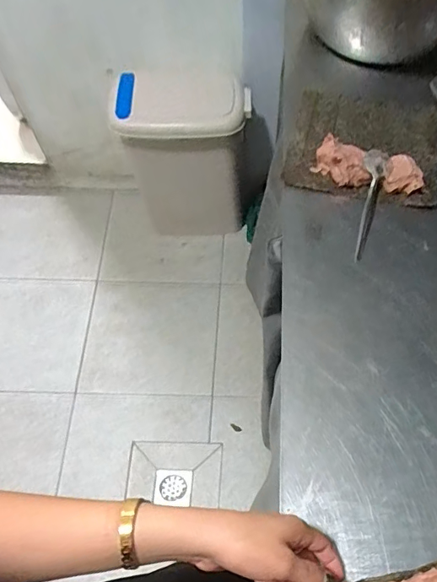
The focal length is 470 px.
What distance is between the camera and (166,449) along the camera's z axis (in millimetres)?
1311

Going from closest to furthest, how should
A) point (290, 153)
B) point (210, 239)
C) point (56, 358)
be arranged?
point (290, 153) < point (56, 358) < point (210, 239)

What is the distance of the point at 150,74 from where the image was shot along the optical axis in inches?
63.12

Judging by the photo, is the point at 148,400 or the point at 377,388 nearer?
the point at 377,388

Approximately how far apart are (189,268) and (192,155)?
1.116 feet

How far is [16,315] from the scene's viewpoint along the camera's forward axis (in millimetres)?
1667

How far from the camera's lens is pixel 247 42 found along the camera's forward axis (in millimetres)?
1434

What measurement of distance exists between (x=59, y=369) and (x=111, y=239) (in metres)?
0.49

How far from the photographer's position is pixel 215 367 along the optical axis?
1.44 m

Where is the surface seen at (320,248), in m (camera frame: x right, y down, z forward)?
(0.125, -0.048, 0.587)

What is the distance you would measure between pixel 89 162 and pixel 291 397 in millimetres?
1516

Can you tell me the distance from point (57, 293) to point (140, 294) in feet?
0.92

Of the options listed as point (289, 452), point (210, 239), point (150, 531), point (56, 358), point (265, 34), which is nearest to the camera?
point (150, 531)

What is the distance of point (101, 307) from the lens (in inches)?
63.93

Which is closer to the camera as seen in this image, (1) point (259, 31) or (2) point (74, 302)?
(1) point (259, 31)

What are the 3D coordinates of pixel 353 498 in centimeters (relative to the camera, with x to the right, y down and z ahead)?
(12.9, 19.7, 41.1)

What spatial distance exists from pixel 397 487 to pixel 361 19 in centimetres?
62.1

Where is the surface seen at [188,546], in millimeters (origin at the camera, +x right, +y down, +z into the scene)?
(-23, 180, 309)

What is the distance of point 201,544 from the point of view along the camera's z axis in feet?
1.01

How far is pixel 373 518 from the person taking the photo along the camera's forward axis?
39.8 centimetres

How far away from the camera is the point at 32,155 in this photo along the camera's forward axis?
2.09 meters

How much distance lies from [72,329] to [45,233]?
0.39 m

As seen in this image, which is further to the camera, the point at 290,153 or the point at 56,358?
the point at 56,358
